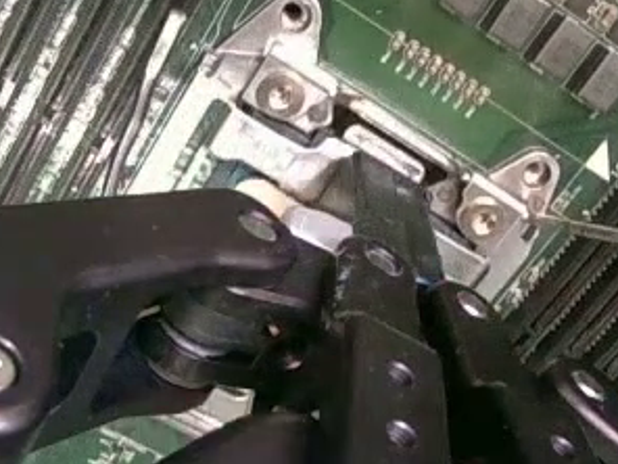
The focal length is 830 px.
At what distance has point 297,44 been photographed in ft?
0.50

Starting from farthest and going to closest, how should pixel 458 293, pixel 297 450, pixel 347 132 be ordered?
pixel 347 132
pixel 458 293
pixel 297 450

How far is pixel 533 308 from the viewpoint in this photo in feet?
0.58

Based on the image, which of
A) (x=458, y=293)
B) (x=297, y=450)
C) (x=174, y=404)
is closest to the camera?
(x=297, y=450)

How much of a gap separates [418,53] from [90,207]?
0.08 m

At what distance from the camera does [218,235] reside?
109mm

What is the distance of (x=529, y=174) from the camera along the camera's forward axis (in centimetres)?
16.5

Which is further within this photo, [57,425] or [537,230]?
[537,230]

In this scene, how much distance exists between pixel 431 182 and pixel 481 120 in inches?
0.61

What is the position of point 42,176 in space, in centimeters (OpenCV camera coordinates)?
(-5.2, -1.1, 16.2)

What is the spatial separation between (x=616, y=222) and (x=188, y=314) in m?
0.10

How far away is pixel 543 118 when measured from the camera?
0.525 feet

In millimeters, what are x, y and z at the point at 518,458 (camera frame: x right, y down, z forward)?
(24, 26, 93)

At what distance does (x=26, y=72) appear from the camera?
0.503 ft

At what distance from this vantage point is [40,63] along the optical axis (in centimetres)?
15.3

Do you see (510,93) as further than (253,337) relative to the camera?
Yes

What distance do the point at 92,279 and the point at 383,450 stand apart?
0.04 m

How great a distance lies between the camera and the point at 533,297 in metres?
0.17

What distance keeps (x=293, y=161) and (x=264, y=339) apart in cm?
5.1

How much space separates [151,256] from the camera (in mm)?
98

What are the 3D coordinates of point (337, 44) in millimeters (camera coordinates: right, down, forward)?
(5, -35, 154)

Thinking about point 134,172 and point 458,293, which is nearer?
point 458,293

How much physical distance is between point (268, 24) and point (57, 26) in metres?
0.04
